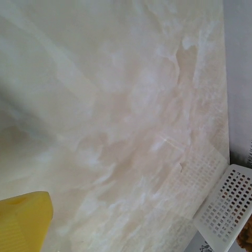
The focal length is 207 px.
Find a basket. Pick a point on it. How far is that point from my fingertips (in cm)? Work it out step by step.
Where the fingertips would meet: at (155, 203), depth: about 9.4 cm
Basket: at (230, 205), depth: about 50.6 cm
Forward = object depth - fingertip depth = 50.6 - 9.4 = 41.2 cm
Right of the fingertips: about 19.0 cm
Down from the fingertips: about 15.6 cm
Distance = sqrt(forward^2 + right^2 + down^2) = sqrt(41.2^2 + 19.0^2 + 15.6^2) = 48.0 cm
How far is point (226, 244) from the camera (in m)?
0.465
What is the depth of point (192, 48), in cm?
16.3
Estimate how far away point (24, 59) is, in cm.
7.9
